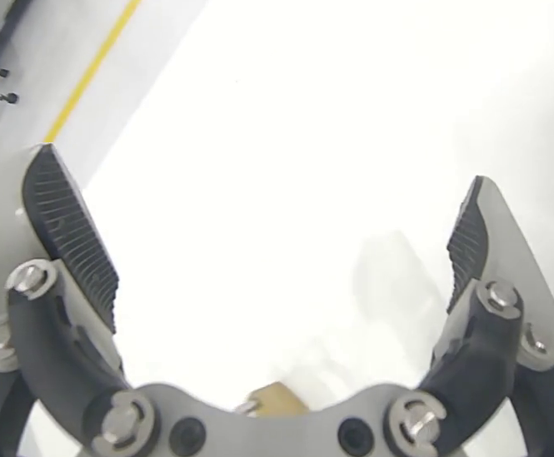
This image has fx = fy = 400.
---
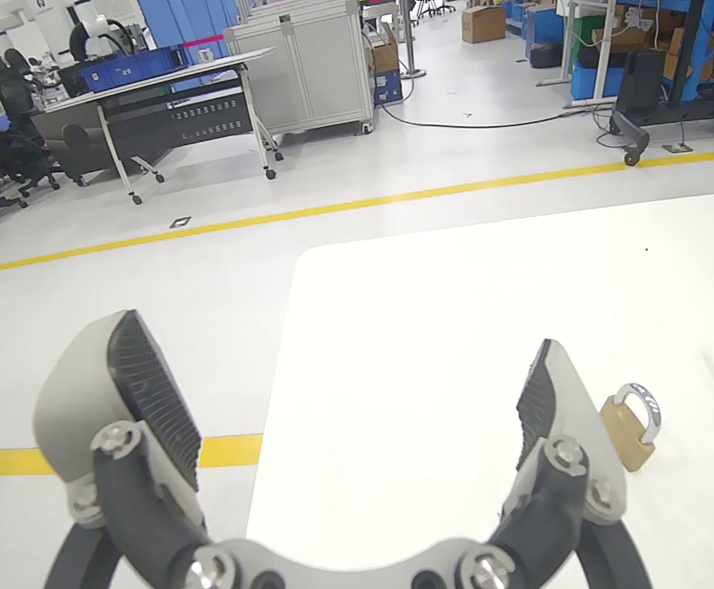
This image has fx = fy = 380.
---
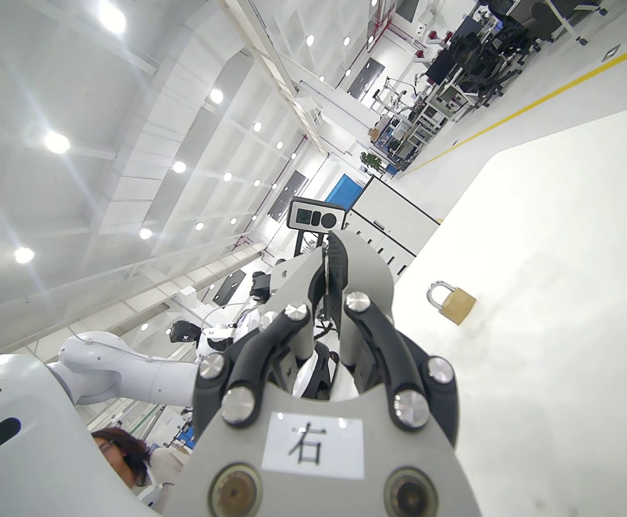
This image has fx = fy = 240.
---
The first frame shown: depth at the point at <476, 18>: 233mm
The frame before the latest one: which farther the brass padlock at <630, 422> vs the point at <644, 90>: The point at <644, 90>
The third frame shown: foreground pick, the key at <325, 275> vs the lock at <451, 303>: The key
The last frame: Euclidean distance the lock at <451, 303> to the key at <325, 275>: 289mm
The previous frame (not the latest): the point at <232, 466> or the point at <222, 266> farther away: The point at <222, 266>
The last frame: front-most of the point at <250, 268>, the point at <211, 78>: The point at <211, 78>
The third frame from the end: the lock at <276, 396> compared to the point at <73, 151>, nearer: The lock at <276, 396>
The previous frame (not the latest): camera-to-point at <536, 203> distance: 1899mm
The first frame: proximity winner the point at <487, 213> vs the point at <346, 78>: The point at <487, 213>
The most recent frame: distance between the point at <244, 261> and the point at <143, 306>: 2521mm
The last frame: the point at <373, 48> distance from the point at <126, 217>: 6729mm
